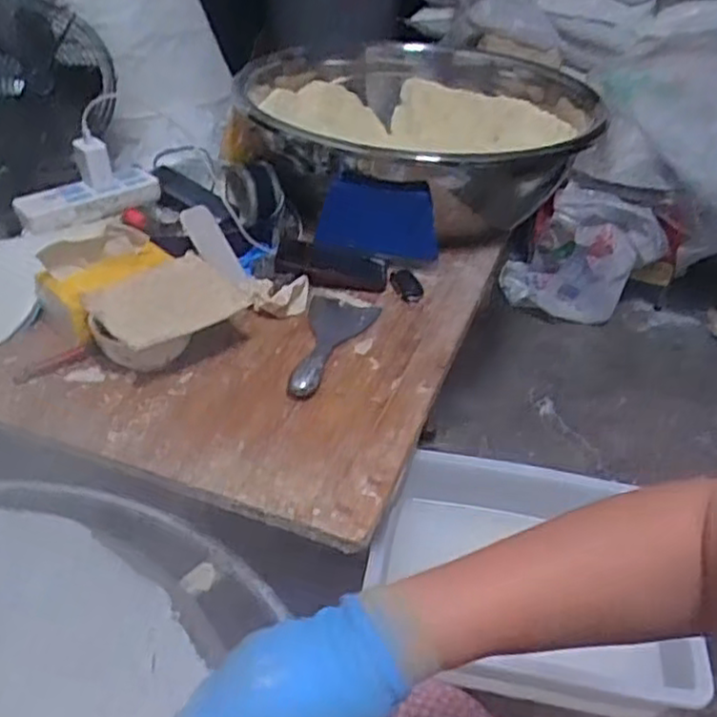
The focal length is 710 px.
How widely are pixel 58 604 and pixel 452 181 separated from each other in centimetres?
73.6

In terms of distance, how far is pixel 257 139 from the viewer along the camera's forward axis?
1.232 meters

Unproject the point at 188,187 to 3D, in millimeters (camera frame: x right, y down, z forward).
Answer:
(-266, -268, 1104)

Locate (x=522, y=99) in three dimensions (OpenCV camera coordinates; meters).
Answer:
(0.290, -0.460, 1.253)

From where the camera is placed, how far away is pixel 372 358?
87.1 centimetres

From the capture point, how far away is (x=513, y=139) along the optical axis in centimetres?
128.7

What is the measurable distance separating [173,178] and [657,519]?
3.005ft

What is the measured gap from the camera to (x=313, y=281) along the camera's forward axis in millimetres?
993

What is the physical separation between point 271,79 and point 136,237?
586 millimetres

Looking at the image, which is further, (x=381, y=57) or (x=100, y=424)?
(x=381, y=57)

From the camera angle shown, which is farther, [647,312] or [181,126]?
[647,312]

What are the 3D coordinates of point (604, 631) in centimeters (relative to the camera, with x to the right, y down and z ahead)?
(14.1, 15.6, 40.3)

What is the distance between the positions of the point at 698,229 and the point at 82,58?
4.348 feet

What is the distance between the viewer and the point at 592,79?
1694mm

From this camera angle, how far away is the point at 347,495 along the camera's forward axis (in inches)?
27.43

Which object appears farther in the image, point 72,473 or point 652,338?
point 652,338

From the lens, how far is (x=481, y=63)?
4.543 ft

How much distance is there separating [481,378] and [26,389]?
1103 mm

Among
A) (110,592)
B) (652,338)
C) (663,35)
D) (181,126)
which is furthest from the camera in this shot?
(652,338)

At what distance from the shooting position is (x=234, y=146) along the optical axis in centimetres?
127.0

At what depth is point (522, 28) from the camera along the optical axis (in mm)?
1587

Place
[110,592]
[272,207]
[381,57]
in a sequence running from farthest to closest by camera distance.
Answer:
[381,57] > [272,207] > [110,592]
